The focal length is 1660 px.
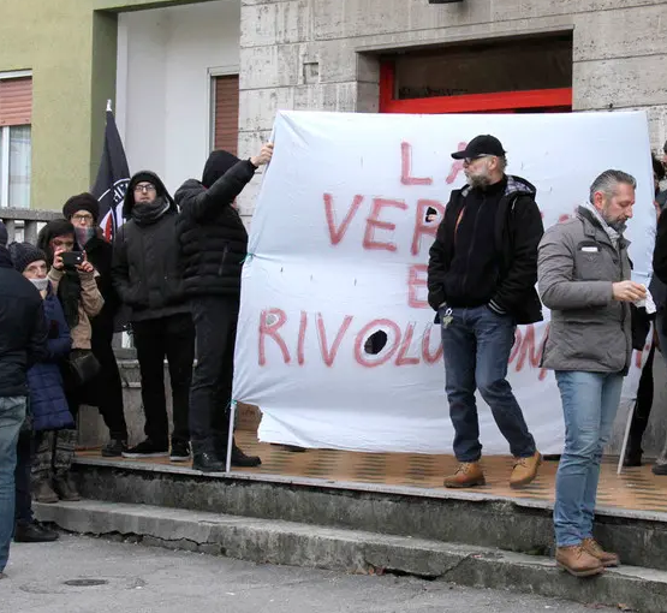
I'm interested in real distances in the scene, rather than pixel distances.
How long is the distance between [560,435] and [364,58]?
4522 mm

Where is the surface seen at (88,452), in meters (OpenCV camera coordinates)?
(-1.68, 1.00, 11.36)

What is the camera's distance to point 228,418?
34.1ft

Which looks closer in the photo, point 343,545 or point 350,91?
point 343,545

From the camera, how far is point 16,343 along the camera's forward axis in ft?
28.9

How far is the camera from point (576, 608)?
7.96 metres

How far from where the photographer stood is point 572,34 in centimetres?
1194

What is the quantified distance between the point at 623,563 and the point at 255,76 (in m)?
6.54

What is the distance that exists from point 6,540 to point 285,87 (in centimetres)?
553

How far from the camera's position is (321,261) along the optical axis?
9.78 m

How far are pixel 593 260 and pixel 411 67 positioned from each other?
17.9 ft

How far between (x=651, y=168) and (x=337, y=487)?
2563 mm

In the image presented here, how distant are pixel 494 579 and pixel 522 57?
205 inches

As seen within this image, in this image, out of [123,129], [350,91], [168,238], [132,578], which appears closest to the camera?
[132,578]

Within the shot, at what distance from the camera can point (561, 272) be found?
313 inches

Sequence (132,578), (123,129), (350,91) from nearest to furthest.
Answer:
1. (132,578)
2. (350,91)
3. (123,129)

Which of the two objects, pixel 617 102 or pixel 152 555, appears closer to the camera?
pixel 152 555

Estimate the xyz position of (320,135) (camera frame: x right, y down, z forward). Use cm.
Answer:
(-8, -100, 967)

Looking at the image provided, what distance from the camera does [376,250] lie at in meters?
9.77

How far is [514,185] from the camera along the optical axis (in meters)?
9.15

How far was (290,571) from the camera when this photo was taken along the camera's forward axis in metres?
9.13

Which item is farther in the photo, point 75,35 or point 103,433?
point 75,35

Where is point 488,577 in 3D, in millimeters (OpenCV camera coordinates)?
(790, 1381, 8459)
